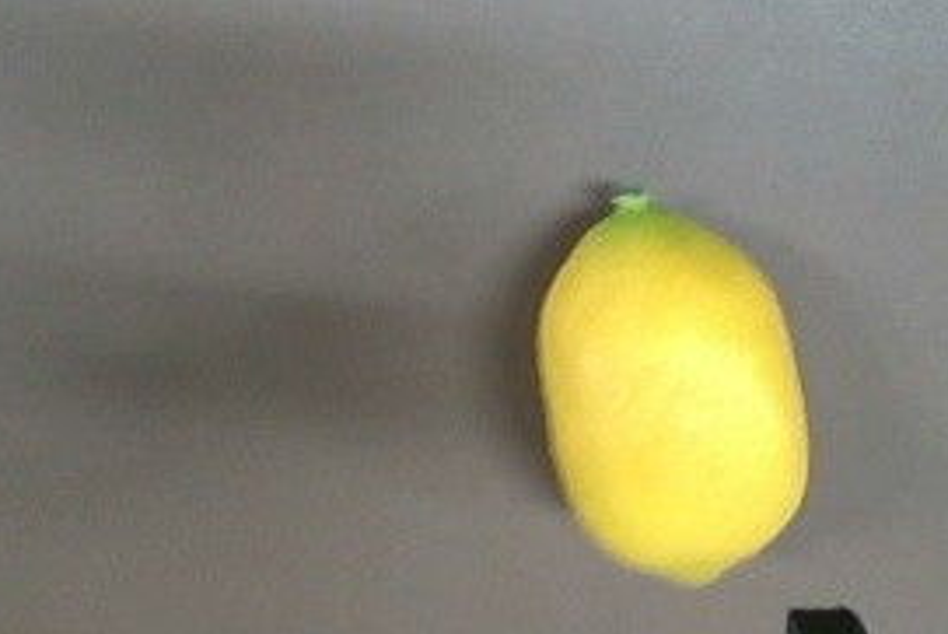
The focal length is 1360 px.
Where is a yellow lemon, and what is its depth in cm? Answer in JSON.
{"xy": [676, 397], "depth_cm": 28.4}
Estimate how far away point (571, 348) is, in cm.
29.4
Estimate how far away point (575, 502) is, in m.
0.300
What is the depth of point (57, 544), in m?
0.354
